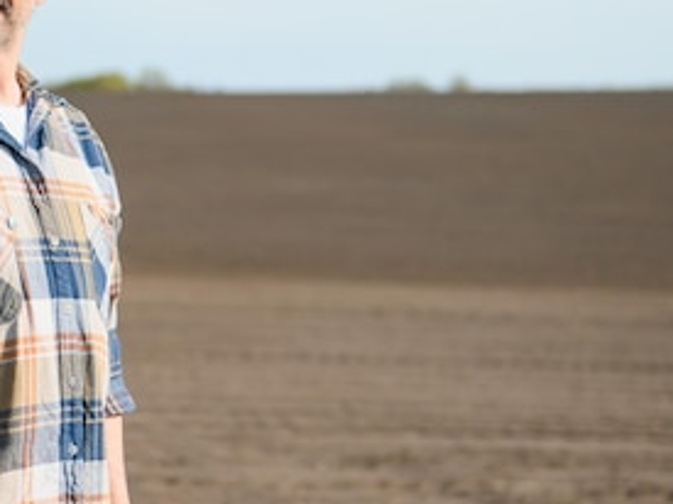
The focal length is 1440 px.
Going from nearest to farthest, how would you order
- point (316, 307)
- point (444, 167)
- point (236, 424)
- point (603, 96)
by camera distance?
point (236, 424) → point (316, 307) → point (444, 167) → point (603, 96)

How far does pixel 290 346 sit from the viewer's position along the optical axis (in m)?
13.6

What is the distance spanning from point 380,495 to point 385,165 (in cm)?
2465

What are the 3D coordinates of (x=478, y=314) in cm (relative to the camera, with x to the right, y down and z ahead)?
(165, 73, 1696)

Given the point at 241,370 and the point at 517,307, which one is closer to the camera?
the point at 241,370

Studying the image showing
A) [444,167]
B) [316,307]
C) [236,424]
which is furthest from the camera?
[444,167]

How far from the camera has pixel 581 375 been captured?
12107 millimetres

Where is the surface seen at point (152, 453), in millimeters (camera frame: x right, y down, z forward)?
(-1093, 1203, 8508)

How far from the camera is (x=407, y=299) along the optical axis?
18.6m

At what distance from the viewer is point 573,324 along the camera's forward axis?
16055mm

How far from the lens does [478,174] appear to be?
30991 mm

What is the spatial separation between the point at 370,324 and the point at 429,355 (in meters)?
2.55

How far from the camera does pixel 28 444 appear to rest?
2162mm

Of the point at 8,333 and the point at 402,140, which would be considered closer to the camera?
the point at 8,333

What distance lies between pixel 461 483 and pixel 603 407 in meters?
2.81

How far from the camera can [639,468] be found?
333 inches

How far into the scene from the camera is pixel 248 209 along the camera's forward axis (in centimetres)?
2784

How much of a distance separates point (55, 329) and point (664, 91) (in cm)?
4003

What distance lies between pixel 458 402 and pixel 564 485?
2.68 meters

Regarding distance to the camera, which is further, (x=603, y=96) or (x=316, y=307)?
(x=603, y=96)

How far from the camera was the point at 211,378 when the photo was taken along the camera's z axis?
37.7 feet

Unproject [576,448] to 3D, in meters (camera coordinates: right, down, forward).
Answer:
(1.48, 1.22, 9.02)

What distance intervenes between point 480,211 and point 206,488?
20.3 m
